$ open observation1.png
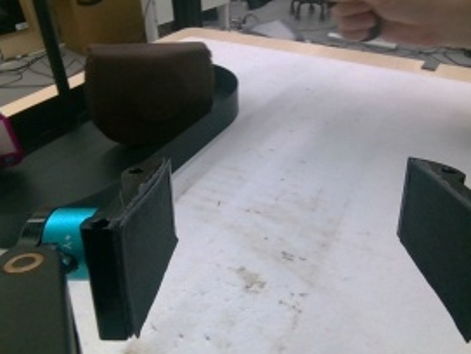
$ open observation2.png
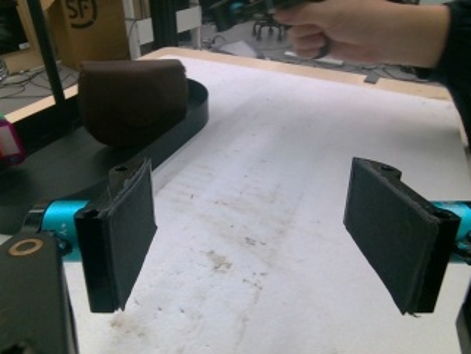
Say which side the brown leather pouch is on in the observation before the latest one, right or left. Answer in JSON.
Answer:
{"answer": "left"}
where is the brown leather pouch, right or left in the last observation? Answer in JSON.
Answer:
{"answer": "left"}
